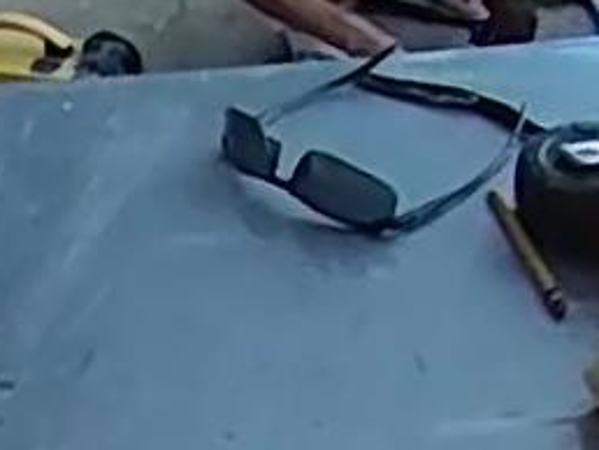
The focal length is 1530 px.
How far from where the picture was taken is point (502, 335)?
0.792 metres

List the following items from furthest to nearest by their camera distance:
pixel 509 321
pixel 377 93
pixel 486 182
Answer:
pixel 377 93 > pixel 486 182 > pixel 509 321

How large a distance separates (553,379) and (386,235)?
0.479 feet

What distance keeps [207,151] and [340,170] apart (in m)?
0.095

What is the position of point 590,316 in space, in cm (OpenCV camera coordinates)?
(15.1, 4.8, 80.7)

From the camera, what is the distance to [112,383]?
75.7cm

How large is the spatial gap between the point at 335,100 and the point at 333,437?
327mm

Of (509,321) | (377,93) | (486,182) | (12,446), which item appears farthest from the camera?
(377,93)

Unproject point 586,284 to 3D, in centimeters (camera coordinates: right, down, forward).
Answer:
(15.1, 3.2, 82.1)

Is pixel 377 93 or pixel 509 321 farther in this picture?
pixel 377 93

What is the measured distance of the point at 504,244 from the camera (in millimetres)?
852

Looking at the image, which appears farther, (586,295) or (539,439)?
(586,295)

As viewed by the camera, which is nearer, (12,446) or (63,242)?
(12,446)

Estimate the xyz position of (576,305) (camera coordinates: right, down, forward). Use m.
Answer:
(0.146, 0.042, 0.817)

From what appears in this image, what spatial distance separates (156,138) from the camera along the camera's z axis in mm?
939

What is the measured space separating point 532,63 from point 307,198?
209 millimetres

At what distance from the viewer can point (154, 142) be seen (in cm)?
93.4

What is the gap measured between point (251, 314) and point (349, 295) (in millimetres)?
54

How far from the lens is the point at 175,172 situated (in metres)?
0.905

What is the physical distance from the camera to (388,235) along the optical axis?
0.854m

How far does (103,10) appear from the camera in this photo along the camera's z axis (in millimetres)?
2908

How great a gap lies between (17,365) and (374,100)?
32.9 cm

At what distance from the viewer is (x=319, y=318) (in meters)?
0.789
